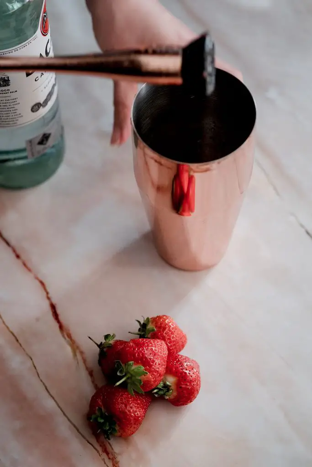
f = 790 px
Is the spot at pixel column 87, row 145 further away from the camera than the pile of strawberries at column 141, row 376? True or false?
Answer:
True
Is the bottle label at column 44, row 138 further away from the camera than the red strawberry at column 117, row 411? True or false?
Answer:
True
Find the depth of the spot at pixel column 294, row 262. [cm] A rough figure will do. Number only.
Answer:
65
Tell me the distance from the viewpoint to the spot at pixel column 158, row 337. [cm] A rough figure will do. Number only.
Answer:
59
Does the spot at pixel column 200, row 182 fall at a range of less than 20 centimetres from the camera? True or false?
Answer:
False
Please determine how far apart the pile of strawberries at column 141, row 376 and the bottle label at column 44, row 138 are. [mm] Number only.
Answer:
221
